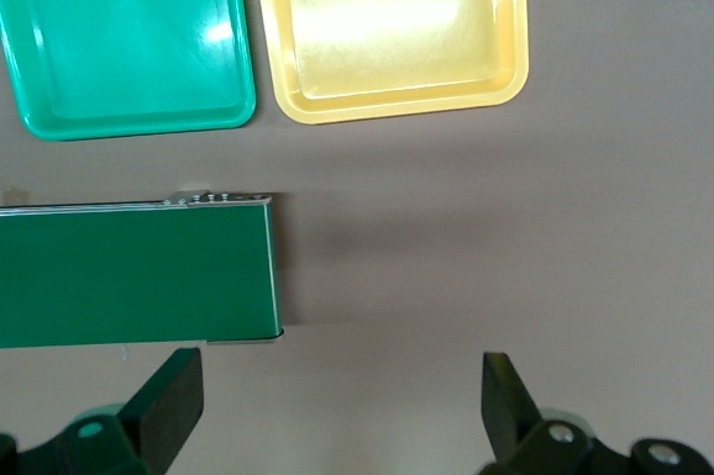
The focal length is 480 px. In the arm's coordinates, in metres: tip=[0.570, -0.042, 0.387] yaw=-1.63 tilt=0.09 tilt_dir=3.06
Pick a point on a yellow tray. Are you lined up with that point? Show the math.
Yellow tray: pixel (388, 4)
Going straight down, the gripper lands at: (366, 174)
Error right in the image ~ 0.025 m
Error up in the image ~ 0.182 m
Image right, in the arm's axes = (cos(yaw), sin(yaw)) = (cos(-1.63), sin(-1.63)) = (-0.059, -0.998)
Image up, in the arm's axes = (-sin(yaw), cos(yaw)) = (0.998, -0.059)
Move = error right * image right + error up * image up = 0.025 * (-0.059, -0.998) + 0.182 * (0.998, -0.059) = (0.180, -0.036) m
New position = tip + move = (0.570, -0.042) + (0.180, -0.036) = (0.750, -0.078) m
Distance to move = sqrt(0.180**2 + (-0.036)**2) = 0.184 m
Lined up (within 0.02 m)? 0.184 >= 0.02, so no
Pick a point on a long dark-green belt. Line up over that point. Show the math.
Long dark-green belt: pixel (116, 274)
Going straight down, the gripper lands at: (366, 174)
Error right in the image ~ -0.260 m
Error up in the image ~ -0.092 m
Image right, in the arm's axes = (cos(yaw), sin(yaw)) = (cos(-1.63), sin(-1.63)) = (-0.059, -0.998)
Image up, in the arm's axes = (-sin(yaw), cos(yaw)) = (0.998, -0.059)
Move = error right * image right + error up * image up = -0.260 * (-0.059, -0.998) + (-0.092) * (0.998, -0.059) = (-0.076, 0.265) m
New position = tip + move = (0.570, -0.042) + (-0.076, 0.265) = (0.494, 0.223) m
Distance to move = sqrt((-0.076)**2 + 0.265**2) = 0.276 m
Lined up before moving (within 0.02 m)? 0.276 >= 0.02, so no
